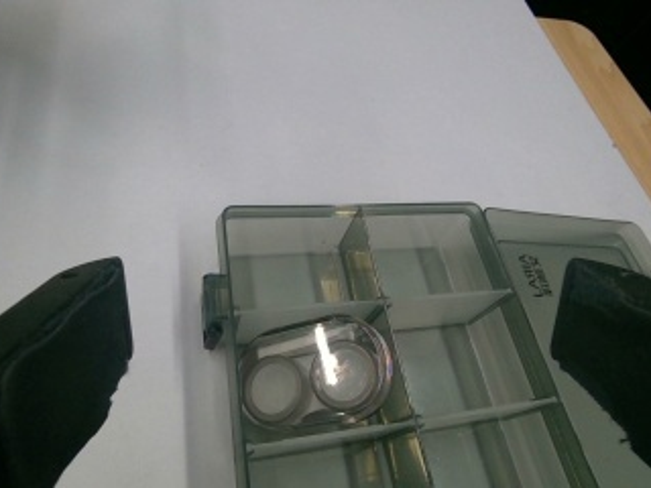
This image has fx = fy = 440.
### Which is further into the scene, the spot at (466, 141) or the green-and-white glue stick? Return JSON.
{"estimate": null}

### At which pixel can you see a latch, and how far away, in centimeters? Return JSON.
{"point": [214, 308], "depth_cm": 17.5}

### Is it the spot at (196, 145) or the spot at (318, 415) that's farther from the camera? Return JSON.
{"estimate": "spot at (196, 145)"}

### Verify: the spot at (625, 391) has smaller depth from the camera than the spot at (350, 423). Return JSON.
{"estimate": true}

